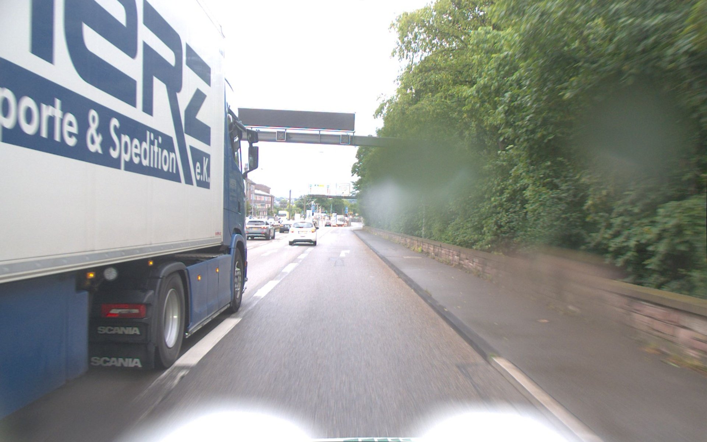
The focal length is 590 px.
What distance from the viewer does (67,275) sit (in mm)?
3910

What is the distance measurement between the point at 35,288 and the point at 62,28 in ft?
4.98

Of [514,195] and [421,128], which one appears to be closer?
[514,195]

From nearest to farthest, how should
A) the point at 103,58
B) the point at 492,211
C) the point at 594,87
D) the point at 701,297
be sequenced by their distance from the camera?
the point at 103,58 < the point at 701,297 < the point at 594,87 < the point at 492,211

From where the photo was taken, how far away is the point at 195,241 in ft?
22.4

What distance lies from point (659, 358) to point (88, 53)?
247 inches

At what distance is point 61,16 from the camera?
11.9 ft

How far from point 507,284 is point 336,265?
28.1ft

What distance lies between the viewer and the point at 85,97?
3997 mm

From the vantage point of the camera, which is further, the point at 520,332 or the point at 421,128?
the point at 421,128

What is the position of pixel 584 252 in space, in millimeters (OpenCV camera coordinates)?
(4328, 639, 11414)

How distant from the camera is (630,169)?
9.99 m

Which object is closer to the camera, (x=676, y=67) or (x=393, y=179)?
(x=676, y=67)

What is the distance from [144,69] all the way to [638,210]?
828 centimetres

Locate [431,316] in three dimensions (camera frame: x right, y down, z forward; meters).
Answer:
(1.20, 1.57, 9.88)

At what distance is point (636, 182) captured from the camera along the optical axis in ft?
31.6

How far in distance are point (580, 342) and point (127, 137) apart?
5739 millimetres

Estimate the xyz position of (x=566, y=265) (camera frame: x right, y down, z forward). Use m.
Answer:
(4.32, 0.95, 12.37)

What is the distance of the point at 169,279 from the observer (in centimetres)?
603

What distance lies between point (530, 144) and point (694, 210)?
5048 millimetres

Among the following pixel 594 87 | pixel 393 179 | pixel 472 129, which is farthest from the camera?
pixel 393 179

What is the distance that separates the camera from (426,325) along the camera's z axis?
895cm

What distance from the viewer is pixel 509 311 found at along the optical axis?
32.6 ft
